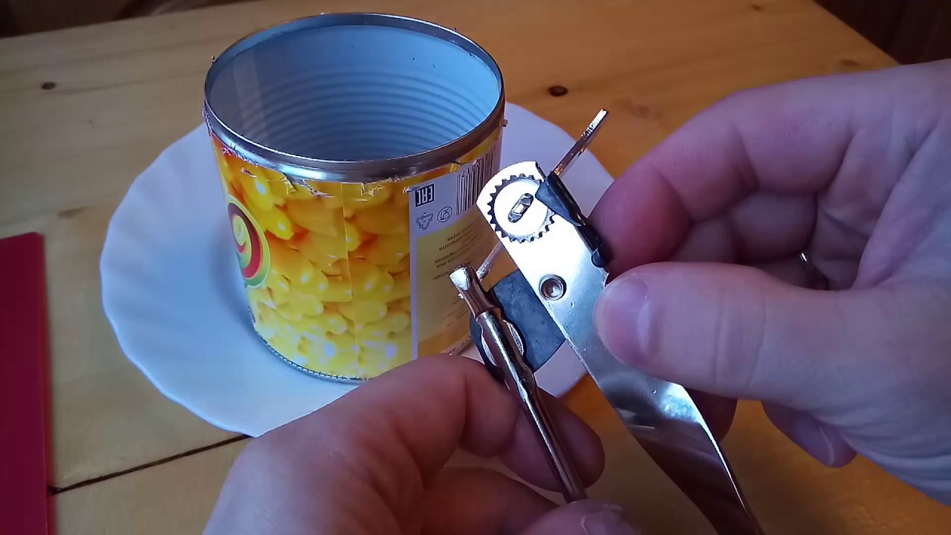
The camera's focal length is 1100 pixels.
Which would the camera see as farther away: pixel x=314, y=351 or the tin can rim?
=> pixel x=314, y=351
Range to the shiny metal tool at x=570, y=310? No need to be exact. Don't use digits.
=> twenty-eight centimetres
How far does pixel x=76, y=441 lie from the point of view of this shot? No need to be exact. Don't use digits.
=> thirty-two centimetres
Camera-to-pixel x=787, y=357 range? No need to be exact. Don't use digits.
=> twenty-five centimetres
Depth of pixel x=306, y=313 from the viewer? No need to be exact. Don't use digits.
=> thirty-two centimetres
